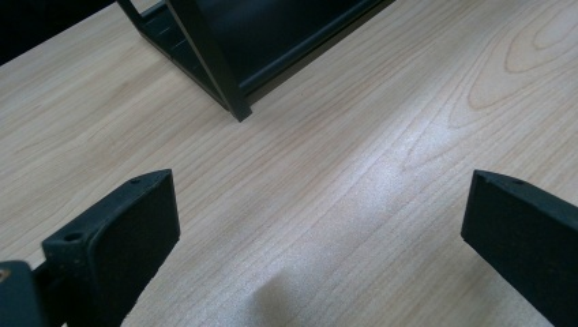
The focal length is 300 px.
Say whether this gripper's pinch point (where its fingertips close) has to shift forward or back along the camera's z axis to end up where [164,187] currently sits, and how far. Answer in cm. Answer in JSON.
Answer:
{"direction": "back", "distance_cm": 2.8}

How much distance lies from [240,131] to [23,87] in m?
0.41

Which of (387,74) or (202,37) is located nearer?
(202,37)

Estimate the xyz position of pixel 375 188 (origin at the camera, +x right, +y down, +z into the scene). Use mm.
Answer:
(54, 15, 185)

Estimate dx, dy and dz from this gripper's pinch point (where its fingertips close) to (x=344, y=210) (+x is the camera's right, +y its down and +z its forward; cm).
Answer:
(2.4, 2.1, 6.8)

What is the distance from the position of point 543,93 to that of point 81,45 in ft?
1.99

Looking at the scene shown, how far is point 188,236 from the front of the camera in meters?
0.20

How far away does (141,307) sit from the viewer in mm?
179

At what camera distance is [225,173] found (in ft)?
0.74

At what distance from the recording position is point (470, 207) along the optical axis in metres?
0.11

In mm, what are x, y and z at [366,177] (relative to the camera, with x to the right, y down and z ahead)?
(50, 9, 191)

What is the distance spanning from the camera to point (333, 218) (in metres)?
0.18

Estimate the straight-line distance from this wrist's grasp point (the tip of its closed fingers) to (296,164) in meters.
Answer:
0.10

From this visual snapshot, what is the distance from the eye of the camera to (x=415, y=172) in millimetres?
184

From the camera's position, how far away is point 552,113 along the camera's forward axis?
0.18 m

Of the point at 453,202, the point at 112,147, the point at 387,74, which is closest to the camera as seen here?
the point at 453,202

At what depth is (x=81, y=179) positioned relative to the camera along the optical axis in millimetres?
270

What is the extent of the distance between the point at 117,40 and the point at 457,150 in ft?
1.61

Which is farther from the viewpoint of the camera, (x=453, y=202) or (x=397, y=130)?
(x=397, y=130)

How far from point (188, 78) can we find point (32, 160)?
0.19m

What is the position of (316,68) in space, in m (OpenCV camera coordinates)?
(0.026, -0.088, 0.273)

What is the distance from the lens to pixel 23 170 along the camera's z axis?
11.96 inches

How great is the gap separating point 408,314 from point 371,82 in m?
0.17

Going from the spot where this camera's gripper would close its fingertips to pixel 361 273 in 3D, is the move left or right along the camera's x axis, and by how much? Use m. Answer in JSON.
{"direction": "right", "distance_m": 0.029}

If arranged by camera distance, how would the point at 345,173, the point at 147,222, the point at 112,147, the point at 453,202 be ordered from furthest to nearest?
the point at 112,147
the point at 345,173
the point at 453,202
the point at 147,222

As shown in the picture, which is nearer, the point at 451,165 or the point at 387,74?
the point at 451,165

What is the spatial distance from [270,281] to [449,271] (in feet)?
0.31
